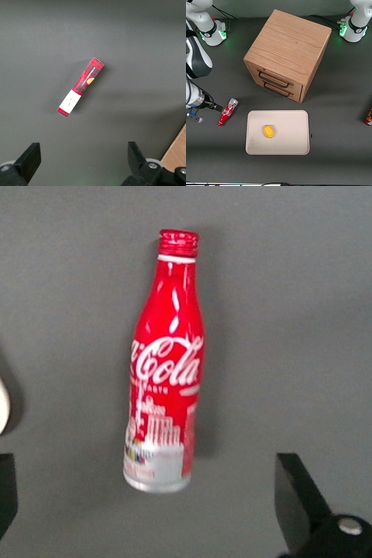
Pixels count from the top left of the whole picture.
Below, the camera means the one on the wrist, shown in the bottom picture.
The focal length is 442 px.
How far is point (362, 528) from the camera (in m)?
0.09
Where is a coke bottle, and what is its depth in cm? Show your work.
Location: (166, 367)
Opposite edges: (156, 492), (178, 230)
Size in pixels = √((178 - 156)² + (492 - 230)²) = 263 px
Real size ≈ 18.7 cm
Distance = focal length × real size / size in pixels = 442 × 18.7 / 263 = 31.4 cm
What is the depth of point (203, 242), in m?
0.33
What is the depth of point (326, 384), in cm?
35.0
